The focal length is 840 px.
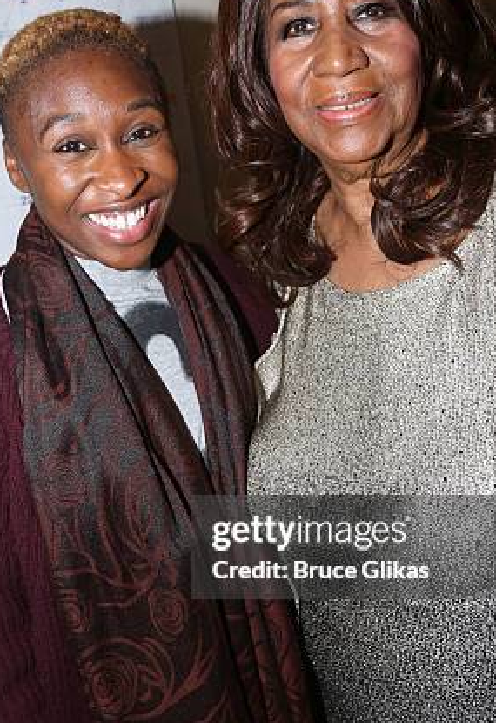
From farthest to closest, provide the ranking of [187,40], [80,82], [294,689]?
[187,40] → [294,689] → [80,82]

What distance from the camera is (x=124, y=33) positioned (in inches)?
33.9

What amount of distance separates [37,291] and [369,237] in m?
0.39

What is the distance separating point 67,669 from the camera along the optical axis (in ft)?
3.10

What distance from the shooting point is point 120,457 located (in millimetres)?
895

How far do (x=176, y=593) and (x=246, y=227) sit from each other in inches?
19.4

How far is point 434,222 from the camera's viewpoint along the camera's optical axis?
901 millimetres

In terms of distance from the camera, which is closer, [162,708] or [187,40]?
[162,708]

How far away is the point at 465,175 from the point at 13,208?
2.52 ft

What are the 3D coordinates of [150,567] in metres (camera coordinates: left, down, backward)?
(0.11, 0.22, -0.90)

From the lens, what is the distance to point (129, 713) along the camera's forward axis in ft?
2.99

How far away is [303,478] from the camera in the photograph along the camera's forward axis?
3.07ft

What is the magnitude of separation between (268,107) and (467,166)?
10.8 inches

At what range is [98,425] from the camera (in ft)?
2.93

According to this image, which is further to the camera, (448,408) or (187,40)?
(187,40)

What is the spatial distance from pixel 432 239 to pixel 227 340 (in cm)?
27

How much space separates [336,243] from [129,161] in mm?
329

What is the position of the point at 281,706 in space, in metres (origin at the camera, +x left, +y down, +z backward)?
(-0.04, 0.40, -0.98)

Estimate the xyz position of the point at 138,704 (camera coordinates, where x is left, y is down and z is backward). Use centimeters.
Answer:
(12, 37, -91)

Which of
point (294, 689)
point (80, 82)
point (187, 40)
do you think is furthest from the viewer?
point (187, 40)

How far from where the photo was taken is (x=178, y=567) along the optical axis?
2.98 ft

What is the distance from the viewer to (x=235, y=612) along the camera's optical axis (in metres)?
0.96

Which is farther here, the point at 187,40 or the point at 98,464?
the point at 187,40
